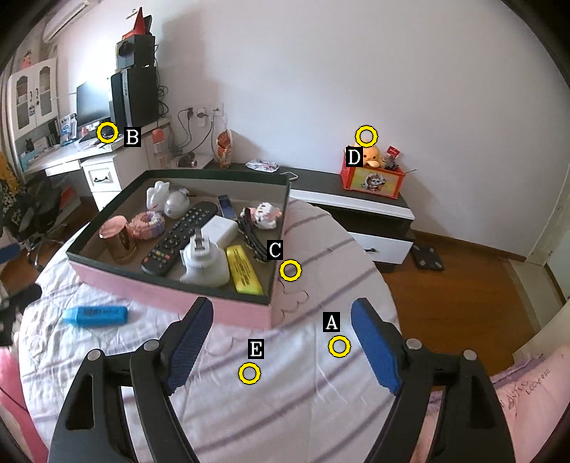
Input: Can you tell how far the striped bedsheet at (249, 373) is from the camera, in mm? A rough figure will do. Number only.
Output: 168
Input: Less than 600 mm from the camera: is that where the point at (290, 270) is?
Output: Yes
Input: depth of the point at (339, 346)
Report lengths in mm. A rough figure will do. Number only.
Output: 191
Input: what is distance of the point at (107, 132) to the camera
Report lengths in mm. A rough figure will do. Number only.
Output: 898
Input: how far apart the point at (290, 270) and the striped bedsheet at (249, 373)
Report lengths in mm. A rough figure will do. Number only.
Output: 132
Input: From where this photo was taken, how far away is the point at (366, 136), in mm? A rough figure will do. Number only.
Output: 1074
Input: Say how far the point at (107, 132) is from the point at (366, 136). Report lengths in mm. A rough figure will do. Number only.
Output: 1568
